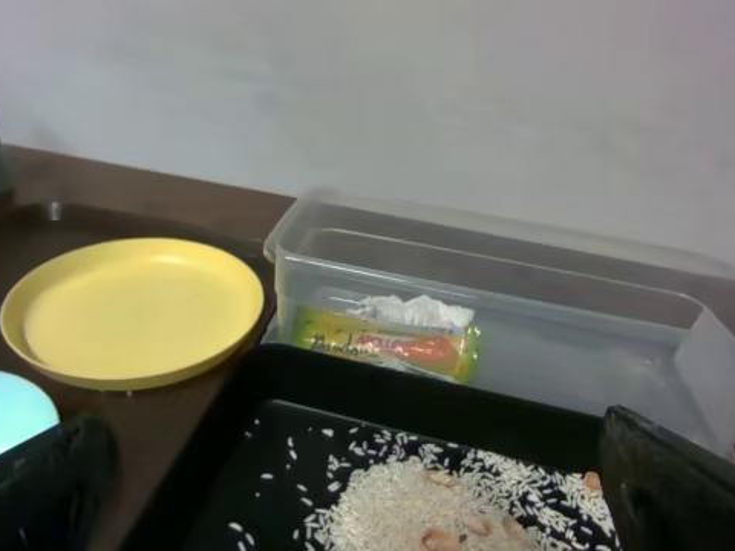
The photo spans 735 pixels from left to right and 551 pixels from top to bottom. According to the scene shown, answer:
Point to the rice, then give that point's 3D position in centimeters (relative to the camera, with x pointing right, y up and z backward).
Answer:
(423, 498), at (3.0, -12.3, -27.5)

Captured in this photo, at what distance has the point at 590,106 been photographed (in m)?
0.527

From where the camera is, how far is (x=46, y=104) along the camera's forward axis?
630 millimetres

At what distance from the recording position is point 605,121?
0.532 meters

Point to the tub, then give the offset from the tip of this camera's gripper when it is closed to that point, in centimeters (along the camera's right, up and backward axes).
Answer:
[545,308], offset (11.0, 1.5, -20.3)

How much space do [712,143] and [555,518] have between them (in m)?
0.443

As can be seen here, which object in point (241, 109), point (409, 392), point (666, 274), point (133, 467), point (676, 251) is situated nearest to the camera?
point (133, 467)

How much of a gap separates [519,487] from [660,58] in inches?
17.33

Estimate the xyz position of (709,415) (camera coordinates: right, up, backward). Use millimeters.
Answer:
(221, -91, -331)

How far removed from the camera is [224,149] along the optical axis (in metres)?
0.618

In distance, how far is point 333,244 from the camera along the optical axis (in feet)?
1.284

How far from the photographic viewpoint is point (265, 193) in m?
0.627

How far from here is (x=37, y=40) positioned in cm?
59.1

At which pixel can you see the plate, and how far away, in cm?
(124, 312), 37.6 cm

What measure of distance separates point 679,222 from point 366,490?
0.487 metres

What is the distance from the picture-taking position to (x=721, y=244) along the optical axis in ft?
1.873

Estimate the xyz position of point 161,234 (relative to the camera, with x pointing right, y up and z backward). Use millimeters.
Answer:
(-209, 41, -493)

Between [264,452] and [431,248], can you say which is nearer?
[264,452]

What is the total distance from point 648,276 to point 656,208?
20.8 cm

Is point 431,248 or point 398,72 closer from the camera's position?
point 431,248
